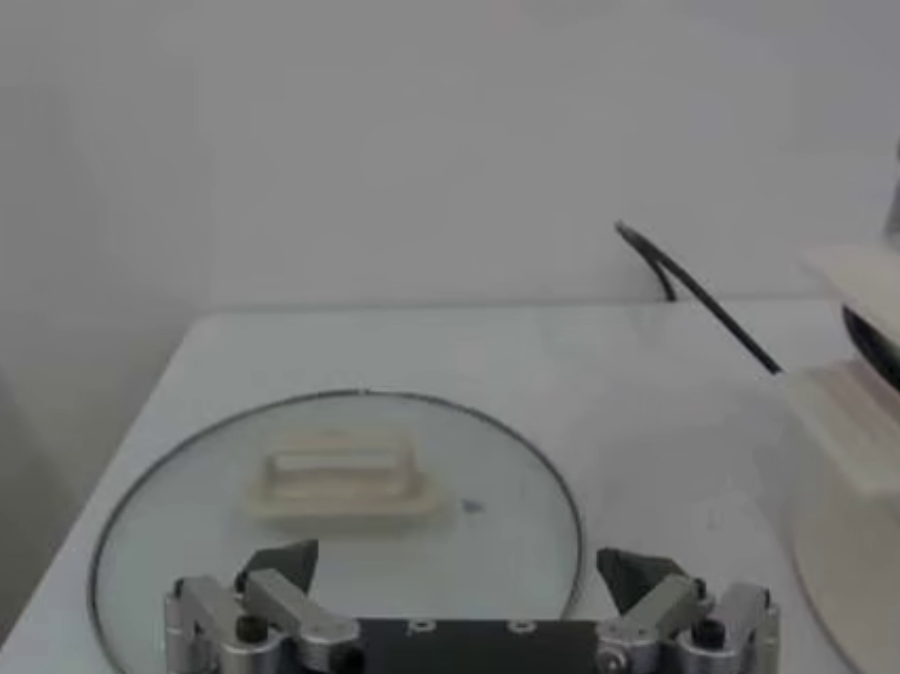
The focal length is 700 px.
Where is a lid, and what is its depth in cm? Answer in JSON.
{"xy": [388, 474], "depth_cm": 37.7}
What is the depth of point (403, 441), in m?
0.382
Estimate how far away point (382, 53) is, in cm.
53.1
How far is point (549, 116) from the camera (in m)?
0.560
